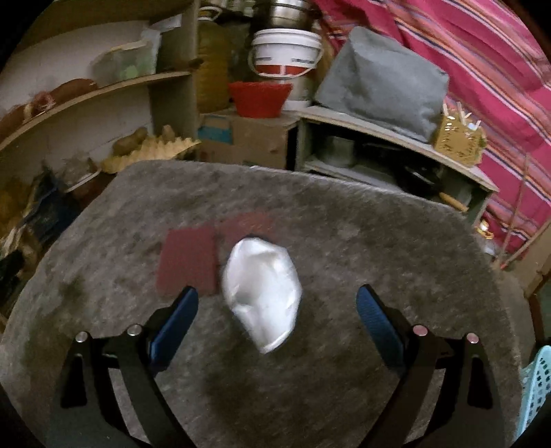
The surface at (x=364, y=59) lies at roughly 50.9 cm from the camera.
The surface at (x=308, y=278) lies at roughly 21.0 cm from the camera.
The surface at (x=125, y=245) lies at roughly 22.0 cm from the camera.
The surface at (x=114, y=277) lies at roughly 18.4 cm from the camera.
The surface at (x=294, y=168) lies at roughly 76.2 cm from the camera.
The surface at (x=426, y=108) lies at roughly 48.9 cm from the camera.
